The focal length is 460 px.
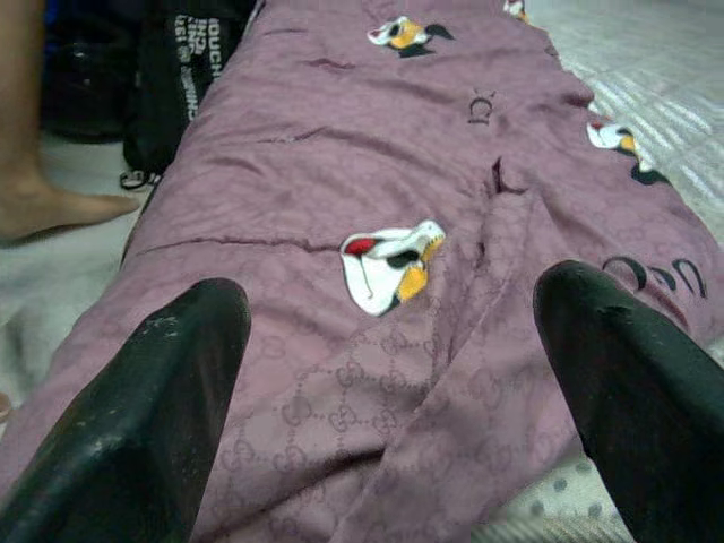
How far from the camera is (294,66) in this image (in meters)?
0.531

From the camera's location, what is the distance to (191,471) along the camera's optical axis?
0.072 meters

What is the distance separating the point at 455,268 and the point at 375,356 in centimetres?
6.6

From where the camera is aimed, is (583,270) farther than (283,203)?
No

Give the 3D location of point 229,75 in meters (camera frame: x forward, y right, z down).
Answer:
(0.510, -0.152, -0.218)

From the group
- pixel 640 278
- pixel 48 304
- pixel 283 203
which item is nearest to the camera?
pixel 640 278

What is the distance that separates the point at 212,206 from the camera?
1.060 feet

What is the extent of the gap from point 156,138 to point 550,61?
768mm

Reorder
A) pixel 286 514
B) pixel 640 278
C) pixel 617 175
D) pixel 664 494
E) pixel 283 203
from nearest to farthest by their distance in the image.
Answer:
pixel 664 494 → pixel 286 514 → pixel 640 278 → pixel 283 203 → pixel 617 175

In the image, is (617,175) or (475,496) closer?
(475,496)

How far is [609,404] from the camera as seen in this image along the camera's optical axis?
0.240 feet

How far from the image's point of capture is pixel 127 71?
980 mm

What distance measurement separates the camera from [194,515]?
0.246ft

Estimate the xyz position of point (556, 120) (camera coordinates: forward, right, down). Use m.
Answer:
(0.485, 0.202, -0.160)

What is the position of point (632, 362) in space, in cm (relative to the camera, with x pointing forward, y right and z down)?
(6.6, 3.9, 1.3)

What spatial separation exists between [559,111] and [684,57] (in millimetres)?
578

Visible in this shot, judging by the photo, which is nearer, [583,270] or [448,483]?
[583,270]

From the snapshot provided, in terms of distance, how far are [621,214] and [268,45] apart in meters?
0.468

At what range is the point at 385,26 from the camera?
65.8cm

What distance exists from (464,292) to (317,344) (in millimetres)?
77

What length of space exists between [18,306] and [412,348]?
2.729 ft

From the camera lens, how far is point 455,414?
0.565 ft

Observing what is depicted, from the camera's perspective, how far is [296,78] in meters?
0.500
